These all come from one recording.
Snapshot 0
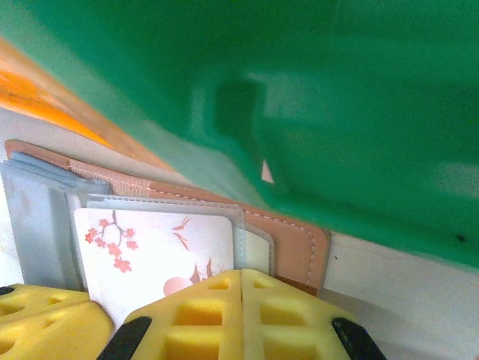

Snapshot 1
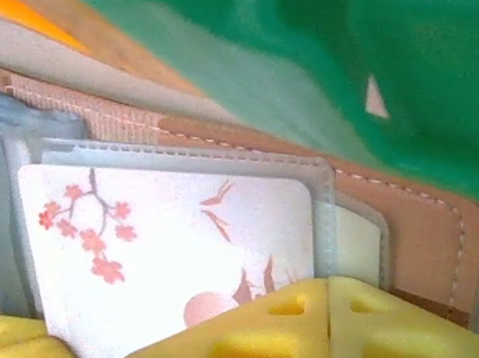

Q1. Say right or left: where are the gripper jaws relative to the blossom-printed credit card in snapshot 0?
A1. right

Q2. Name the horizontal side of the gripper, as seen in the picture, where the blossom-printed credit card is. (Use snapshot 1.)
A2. left

